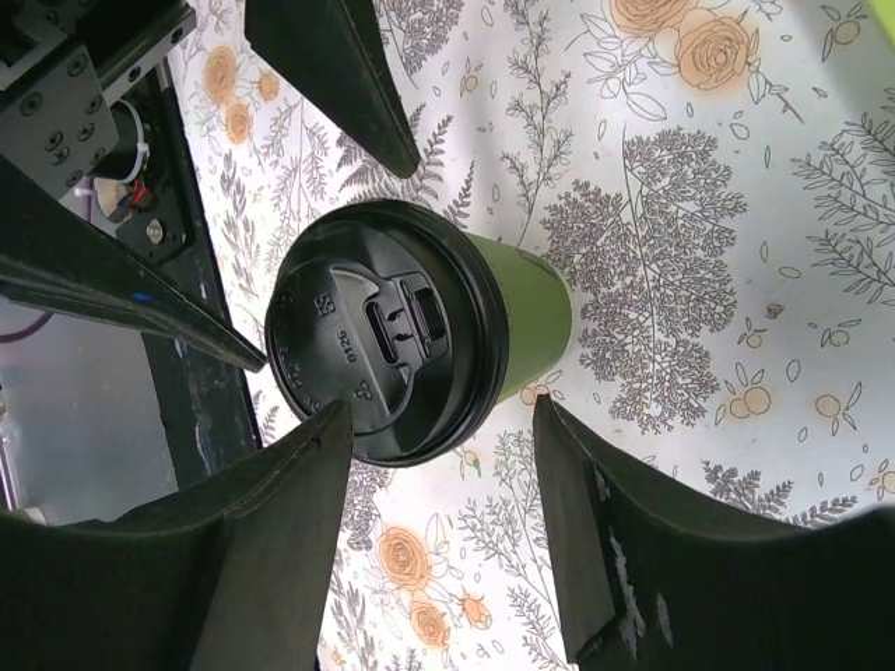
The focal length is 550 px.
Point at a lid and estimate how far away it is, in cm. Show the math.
Pixel: (386, 315)
Edge pixels: (287, 255), (493, 406)
Size in the image = √((493 − 287)² + (406 − 255)²) = 255 px
Actual size ≈ 8.3 cm
Depth = focal length × actual size ÷ size in the image = 550 × 8.3 ÷ 255 = 17.9 cm
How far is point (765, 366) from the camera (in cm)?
22.1
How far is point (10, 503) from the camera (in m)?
0.73
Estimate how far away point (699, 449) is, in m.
0.24
